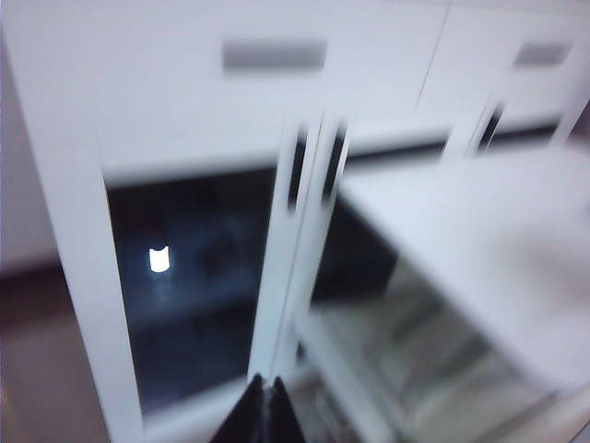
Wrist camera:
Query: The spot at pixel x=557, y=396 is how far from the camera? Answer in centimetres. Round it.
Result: roughly 45 centimetres
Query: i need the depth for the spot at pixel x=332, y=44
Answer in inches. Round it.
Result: roughly 23 inches
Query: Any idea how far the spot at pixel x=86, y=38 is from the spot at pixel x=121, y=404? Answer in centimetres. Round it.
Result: roughly 74 centimetres
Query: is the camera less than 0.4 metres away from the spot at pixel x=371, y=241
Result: nope
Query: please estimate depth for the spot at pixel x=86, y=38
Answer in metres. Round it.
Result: roughly 0.44 metres
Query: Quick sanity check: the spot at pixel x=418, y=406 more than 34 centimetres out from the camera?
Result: yep
